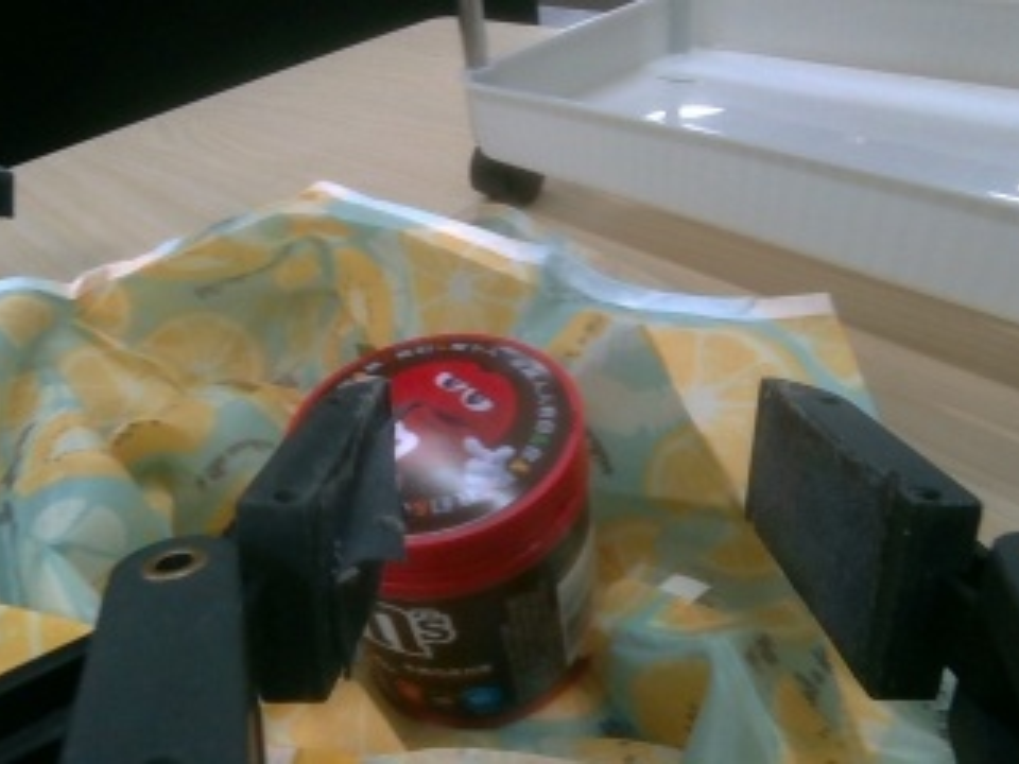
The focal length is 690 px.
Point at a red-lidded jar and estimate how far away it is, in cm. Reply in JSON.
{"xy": [476, 628], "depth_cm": 14.1}
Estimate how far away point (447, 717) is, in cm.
16.0
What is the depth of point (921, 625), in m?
0.07
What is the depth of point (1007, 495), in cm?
20.7
